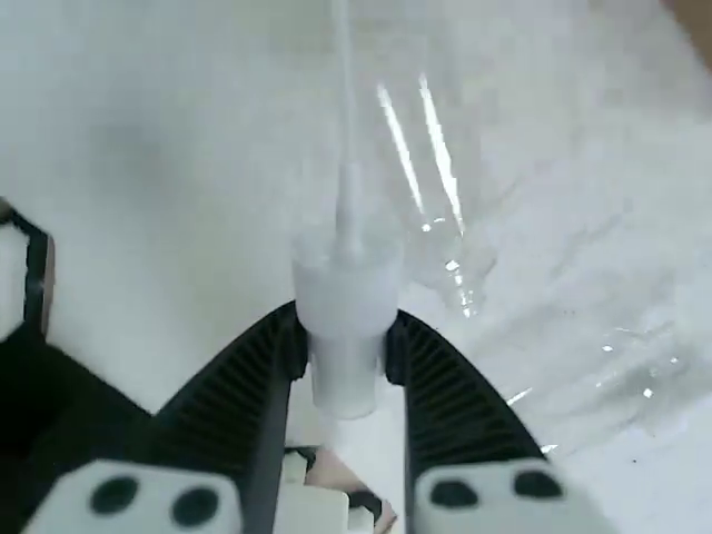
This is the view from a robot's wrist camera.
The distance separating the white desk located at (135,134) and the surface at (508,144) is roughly 6 in.
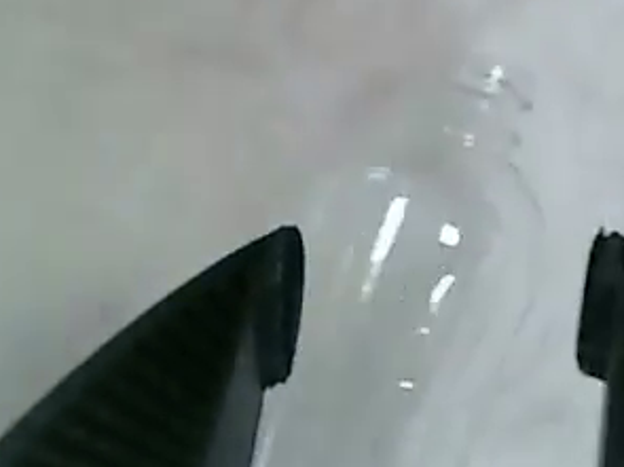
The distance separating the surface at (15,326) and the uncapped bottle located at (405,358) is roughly 3 in.
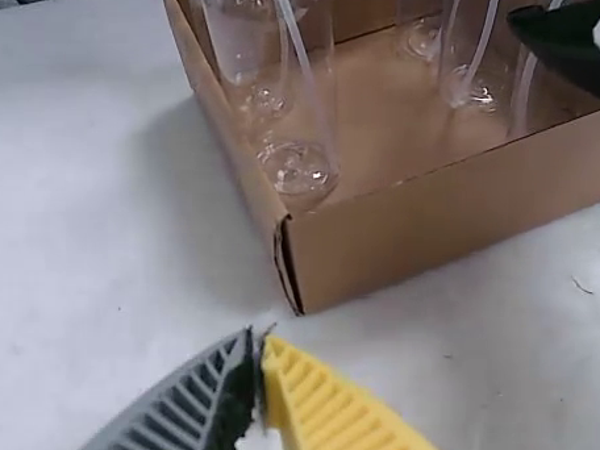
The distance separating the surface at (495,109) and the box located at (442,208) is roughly 5 in.
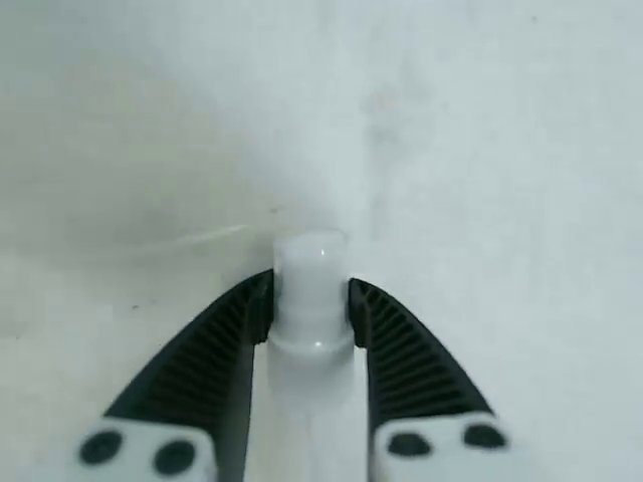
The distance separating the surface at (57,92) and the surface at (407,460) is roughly 5 in.
